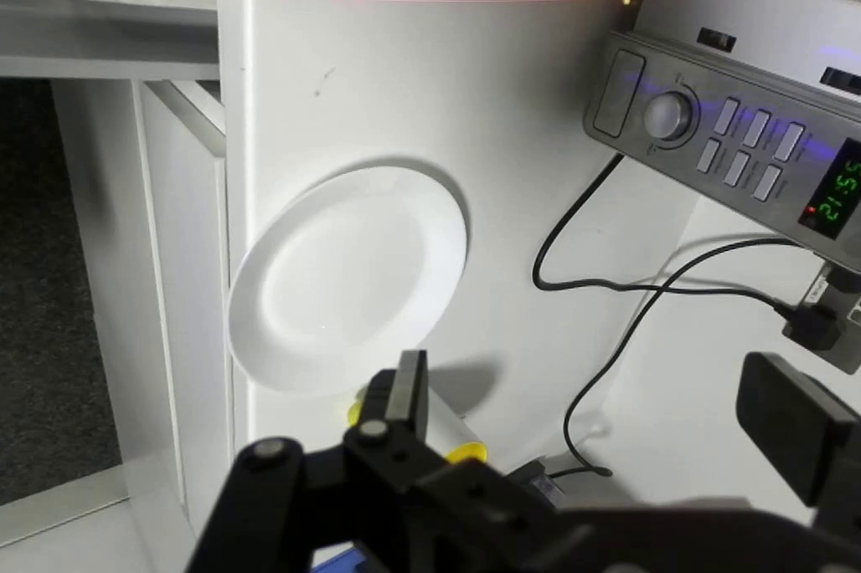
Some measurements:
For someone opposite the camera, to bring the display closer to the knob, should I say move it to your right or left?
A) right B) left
A)
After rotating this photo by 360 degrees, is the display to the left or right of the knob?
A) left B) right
B)
